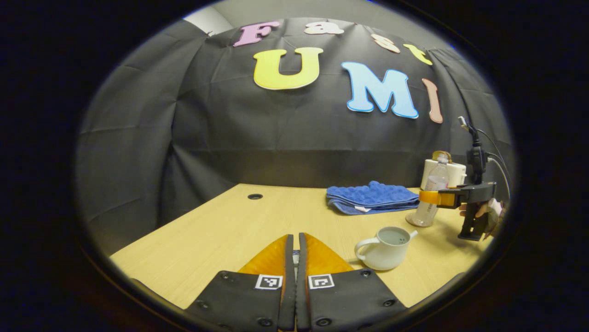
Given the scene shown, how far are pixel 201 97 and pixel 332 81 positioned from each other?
0.64 m

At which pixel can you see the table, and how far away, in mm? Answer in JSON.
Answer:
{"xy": [221, 230], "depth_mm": 281}

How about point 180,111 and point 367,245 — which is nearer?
point 367,245

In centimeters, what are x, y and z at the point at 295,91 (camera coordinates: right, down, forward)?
(0.3, -38.0, 55.4)

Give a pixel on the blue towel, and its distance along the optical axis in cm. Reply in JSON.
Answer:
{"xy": [372, 196], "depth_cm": 44.2}

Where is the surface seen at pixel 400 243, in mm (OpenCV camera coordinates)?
(162, 129, 156)

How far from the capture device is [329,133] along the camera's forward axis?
576mm

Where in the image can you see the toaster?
(453, 173)

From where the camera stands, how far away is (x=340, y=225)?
33.8 centimetres

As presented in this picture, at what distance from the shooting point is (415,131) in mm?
516

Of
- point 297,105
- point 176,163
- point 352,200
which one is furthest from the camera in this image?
point 176,163

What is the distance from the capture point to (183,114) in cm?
57.1

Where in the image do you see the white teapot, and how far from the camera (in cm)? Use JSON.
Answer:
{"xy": [384, 251], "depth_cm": 14.9}

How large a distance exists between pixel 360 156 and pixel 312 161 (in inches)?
8.15

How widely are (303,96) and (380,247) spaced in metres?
0.63

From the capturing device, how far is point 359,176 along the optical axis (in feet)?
1.96

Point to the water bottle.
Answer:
(424, 215)

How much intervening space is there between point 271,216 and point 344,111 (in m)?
0.53

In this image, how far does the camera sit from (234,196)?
1.727 feet

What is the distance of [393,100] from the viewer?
0.51 meters

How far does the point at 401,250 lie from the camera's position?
0.14 meters
